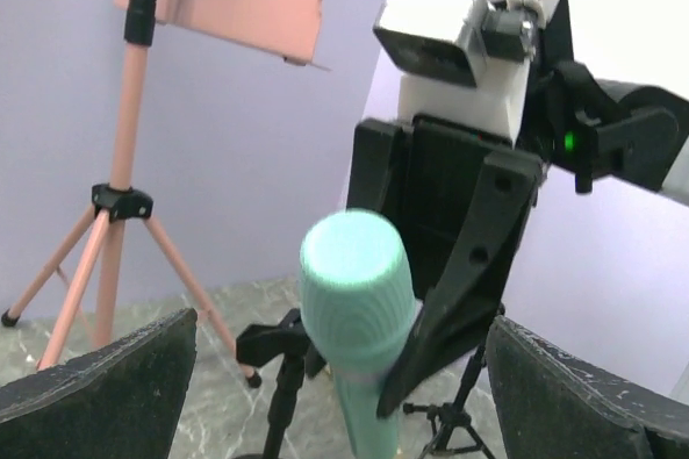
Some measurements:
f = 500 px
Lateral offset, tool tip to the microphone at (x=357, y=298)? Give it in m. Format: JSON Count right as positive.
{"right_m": 0.005}
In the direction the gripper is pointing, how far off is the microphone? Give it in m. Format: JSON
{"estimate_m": 0.016}
